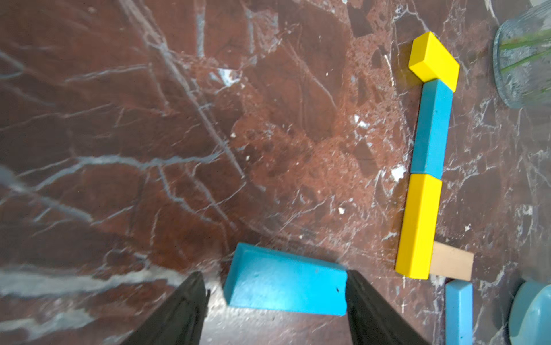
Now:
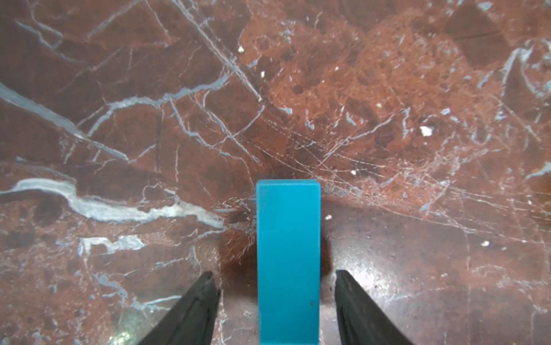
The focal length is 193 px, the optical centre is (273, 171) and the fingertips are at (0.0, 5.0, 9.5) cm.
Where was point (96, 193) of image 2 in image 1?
[30, 261]
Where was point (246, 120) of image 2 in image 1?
[229, 192]
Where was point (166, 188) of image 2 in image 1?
[136, 252]
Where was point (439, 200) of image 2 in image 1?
[345, 255]
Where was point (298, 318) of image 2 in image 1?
out of view
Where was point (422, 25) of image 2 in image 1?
[343, 147]
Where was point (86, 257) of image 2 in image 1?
out of view
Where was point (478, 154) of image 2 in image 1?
[363, 226]
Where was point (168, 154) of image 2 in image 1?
[146, 217]
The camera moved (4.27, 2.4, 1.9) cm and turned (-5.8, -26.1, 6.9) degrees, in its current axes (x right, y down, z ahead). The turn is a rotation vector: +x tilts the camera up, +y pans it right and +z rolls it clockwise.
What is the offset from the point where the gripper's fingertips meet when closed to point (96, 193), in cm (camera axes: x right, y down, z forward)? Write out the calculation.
Same point in image 1: (30, 261)
Lens distortion: small
Without the rotation = (30, 261) rotated by (5.8, 26.1, -6.9) degrees = (192, 230)
Parallax in x = 192 − 96 = 96 px
Pixels from centre = 192 − 273 = -81 px
Depth = (focal length × move right − pixels from centre × move ahead) / parallax = (193 × 4.27 − (-81) × 1.9) / 96 = (824.11 − (-153.9)) / 96 = 978.01 / 96 = 10.2 cm
Right of the camera = (x − centre x) × depth / focal length = (96 − 273) × 10.2 / 193 = -9.4 cm
Down from the camera = (y − centre y) × depth / focal length = (193 − 171) × 10.2 / 193 = 1.2 cm
From the fingertips = (right, down, depth) − fingertips = (-9.4, 1.2, 10.2) − (0.0, 5.0, 9.5) = (-9.4, -3.8, 0.7) cm
Between the fingers? no
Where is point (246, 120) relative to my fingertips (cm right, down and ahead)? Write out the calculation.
Same point in image 1: (229, 192)
Lens distortion: small
Without the rotation = (229, 192) rotated by (5.8, 26.1, -6.9) degrees = (320, 172)
Parallax in x = 320 − 246 = 74 px
Pixels from centre = 320 − 273 = 47 px
Depth = (focal length × move right − pixels from centre × move ahead) / parallax = (193 × 4.27 − 47 × 1.9) / 74 = (824.11 − 89.3) / 74 = 734.81 / 74 = 9.9 cm
Right of the camera = (x − centre x) × depth / focal length = (246 − 273) × 9.9 / 193 = -1.4 cm
Down from the camera = (y − centre y) × depth / focal length = (120 − 171) × 9.9 / 193 = -2.6 cm
From the fingertips = (right, down, depth) − fingertips = (-1.4, -2.6, 9.9) − (0.0, 5.0, 9.5) = (-1.4, -7.6, 0.4) cm
Between the fingers? no
